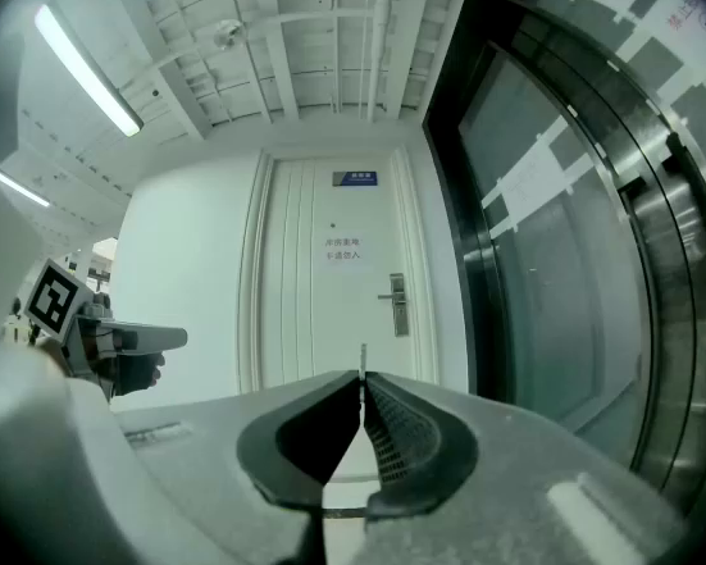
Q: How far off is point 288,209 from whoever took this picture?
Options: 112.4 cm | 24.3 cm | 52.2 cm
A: 112.4 cm
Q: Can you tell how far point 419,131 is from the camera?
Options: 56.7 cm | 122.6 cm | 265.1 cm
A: 122.6 cm
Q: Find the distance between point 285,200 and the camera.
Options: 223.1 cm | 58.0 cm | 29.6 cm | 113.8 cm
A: 113.8 cm
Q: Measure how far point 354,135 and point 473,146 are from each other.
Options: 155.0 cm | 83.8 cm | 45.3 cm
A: 83.8 cm
